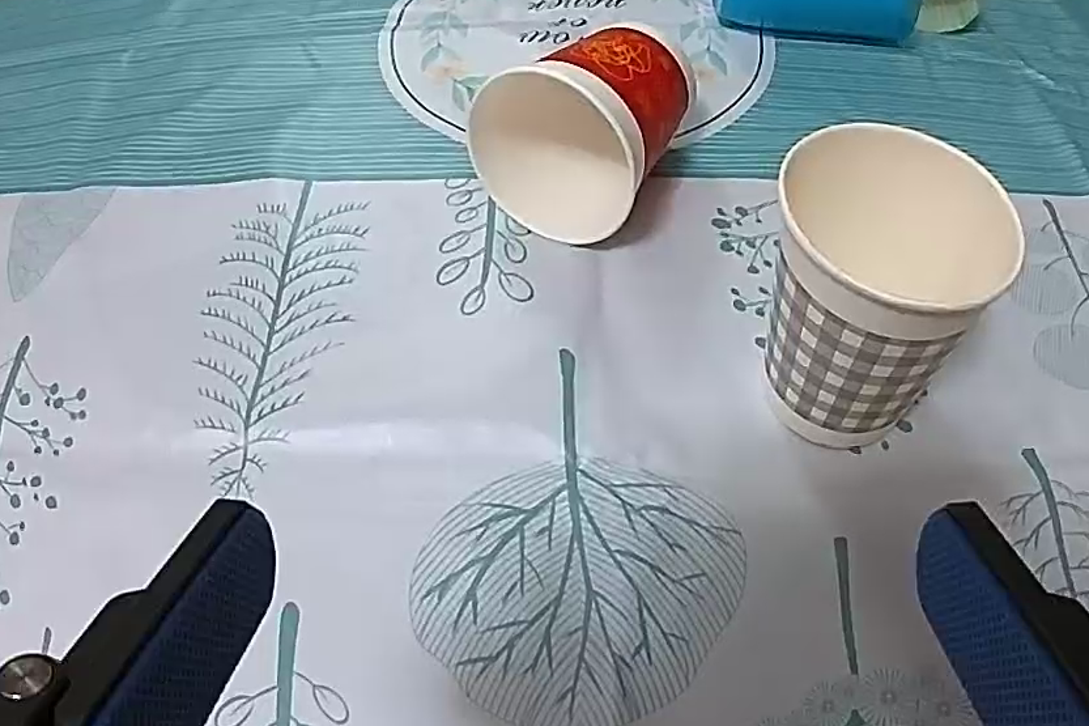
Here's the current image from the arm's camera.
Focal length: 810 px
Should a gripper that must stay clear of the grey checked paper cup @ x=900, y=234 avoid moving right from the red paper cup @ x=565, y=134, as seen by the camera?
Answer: yes
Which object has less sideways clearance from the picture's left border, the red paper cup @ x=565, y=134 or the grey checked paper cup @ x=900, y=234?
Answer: the red paper cup
